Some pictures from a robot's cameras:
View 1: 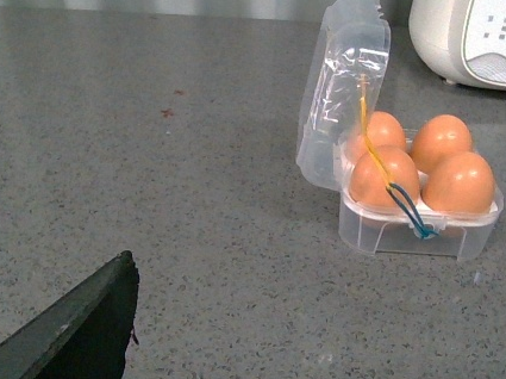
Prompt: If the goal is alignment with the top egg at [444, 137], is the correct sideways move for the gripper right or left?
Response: Right.

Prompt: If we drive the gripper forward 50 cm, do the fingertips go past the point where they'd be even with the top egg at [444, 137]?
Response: Yep.

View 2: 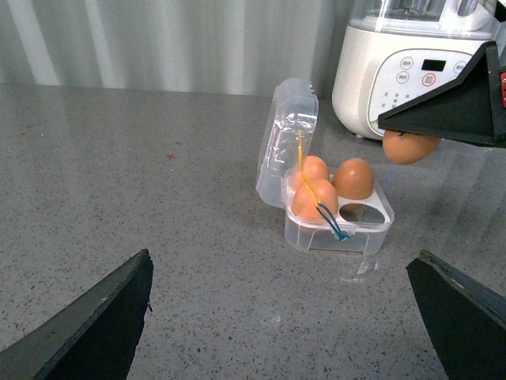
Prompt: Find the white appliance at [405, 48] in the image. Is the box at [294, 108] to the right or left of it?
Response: Left.

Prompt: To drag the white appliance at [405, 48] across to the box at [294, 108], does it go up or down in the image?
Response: Down.

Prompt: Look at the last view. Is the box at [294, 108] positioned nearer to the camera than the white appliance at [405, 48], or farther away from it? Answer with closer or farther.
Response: Closer.

